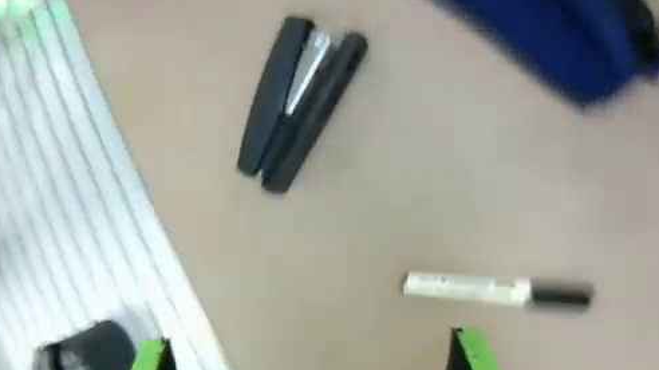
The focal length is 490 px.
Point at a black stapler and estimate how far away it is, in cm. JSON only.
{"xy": [307, 74], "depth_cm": 31.5}
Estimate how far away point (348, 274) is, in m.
0.341
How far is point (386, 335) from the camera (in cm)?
33.7
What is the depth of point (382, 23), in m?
0.321
